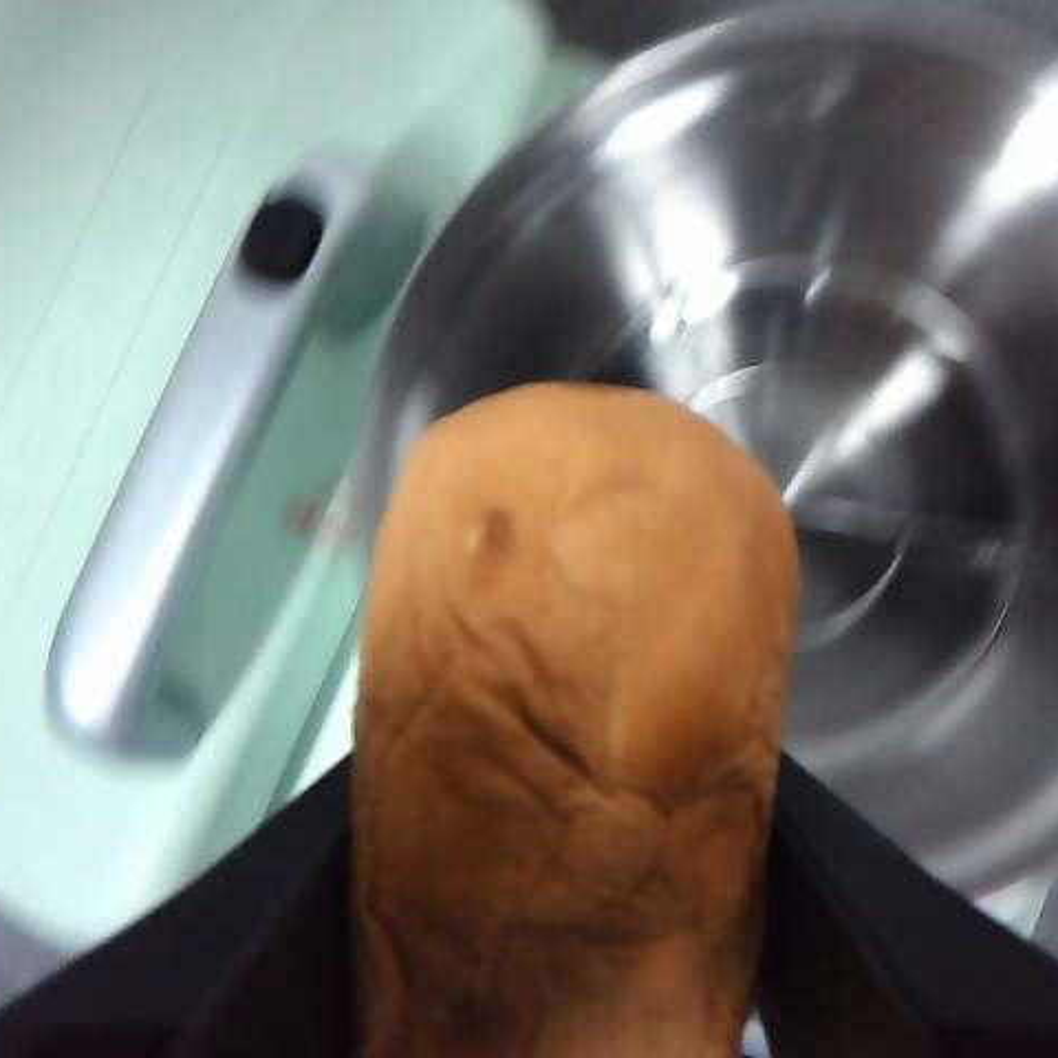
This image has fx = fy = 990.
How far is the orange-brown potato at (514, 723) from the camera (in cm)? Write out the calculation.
Physical size ~ 4.0 cm
Opposite edges: (357, 709), (776, 747)
Apparent size = sqrt((776 - 357)**2 + (747 - 709)**2) = 421 px
Depth = focal length * physical size / apparent size = 990 * 4.0 / 421 = 9.4 cm
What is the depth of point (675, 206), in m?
0.20
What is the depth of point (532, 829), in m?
0.09
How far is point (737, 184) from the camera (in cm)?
19.4
